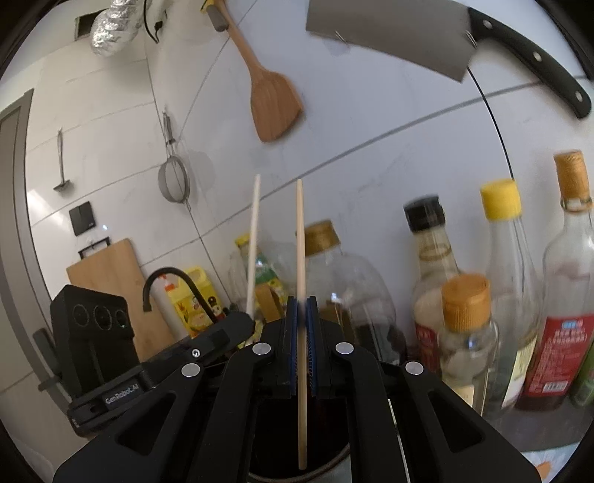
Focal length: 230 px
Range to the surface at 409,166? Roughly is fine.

19 cm

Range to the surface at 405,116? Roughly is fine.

17 cm

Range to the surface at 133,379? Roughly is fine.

8 cm

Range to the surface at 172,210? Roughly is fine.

68 cm

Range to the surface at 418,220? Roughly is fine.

15 cm

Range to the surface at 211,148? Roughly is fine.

43 cm

